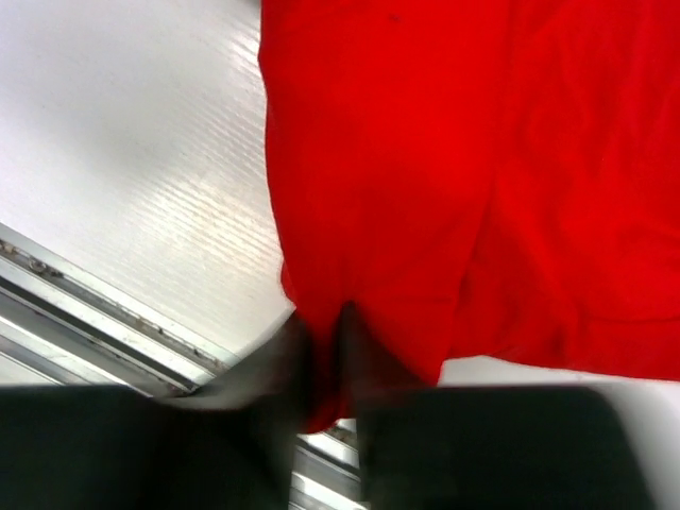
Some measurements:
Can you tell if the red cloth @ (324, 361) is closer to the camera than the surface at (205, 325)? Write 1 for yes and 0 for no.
1
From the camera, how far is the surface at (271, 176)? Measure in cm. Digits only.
17.9
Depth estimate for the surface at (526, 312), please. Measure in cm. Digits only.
18.2
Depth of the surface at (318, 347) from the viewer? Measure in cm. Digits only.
13.1
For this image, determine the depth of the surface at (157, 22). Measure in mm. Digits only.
175
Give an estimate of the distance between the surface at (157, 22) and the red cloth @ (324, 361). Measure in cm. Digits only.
15.7
